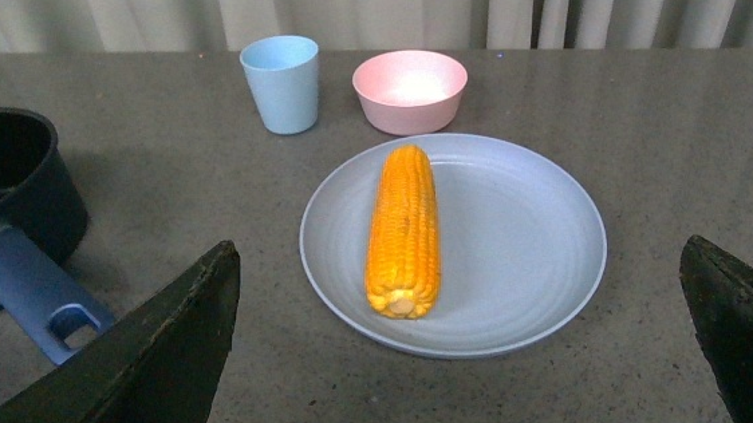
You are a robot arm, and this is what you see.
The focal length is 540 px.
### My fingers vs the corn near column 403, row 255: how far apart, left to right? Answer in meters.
Left: 0.015 meters

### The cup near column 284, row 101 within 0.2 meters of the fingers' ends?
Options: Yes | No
No

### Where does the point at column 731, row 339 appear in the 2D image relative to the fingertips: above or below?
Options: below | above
below

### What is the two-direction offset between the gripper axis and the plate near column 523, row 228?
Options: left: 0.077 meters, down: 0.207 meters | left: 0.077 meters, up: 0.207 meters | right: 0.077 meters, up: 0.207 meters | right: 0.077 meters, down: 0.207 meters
right: 0.077 meters, down: 0.207 meters

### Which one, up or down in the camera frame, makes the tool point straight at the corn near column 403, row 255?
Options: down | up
down

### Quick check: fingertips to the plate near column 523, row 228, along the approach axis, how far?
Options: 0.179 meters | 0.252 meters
0.252 meters

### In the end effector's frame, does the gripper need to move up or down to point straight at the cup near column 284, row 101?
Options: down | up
down

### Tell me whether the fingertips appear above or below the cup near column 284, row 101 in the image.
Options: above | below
below

